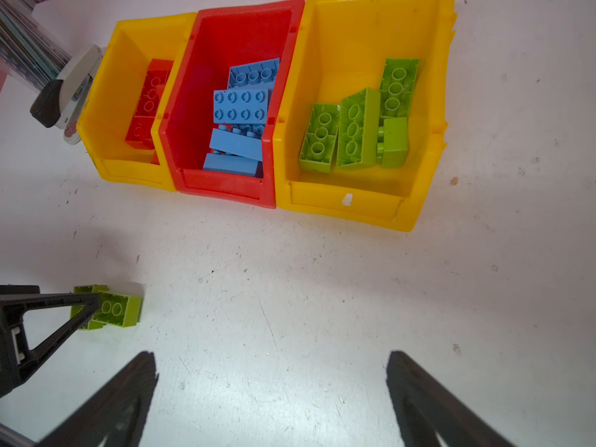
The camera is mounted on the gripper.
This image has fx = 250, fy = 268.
**The yellow bin at x=353, y=33 is how far from the camera in metres? Digits only.**
0.242

**Relative to the gripper's current aim, how far over and up or down is the yellow bin at x=353, y=33 in metres? Digits only. Count right and up as positive.**
0.085, 0.131

**what sideways move puts the gripper in line with the blue lego at x=258, y=73 in metres? Digits only. Use signs: + is right.**
-0.009

**Hey, is the green brick at x=323, y=124 within 0.16 m of your fingertips right now?**
no

**fingers -> the blue brick at x=234, y=143: lateral, vertical, depth in metres? Digits only. Positive means right and up and forward.**
-0.033, 0.039, 0.201

**My camera shows the blue lego at x=258, y=73; should I move up or down in this frame to point straight at it?**
up

**Give me the depth of the blue lego at x=258, y=73. I need it in metres. Digits only.**
0.304

